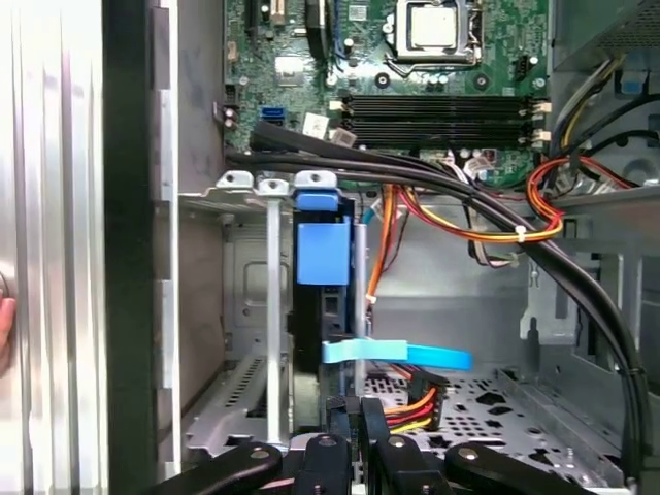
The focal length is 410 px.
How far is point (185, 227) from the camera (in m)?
0.244
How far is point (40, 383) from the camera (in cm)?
34.3
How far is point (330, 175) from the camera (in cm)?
17.2
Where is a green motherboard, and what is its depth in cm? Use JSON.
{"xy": [271, 69], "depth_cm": 31.1}
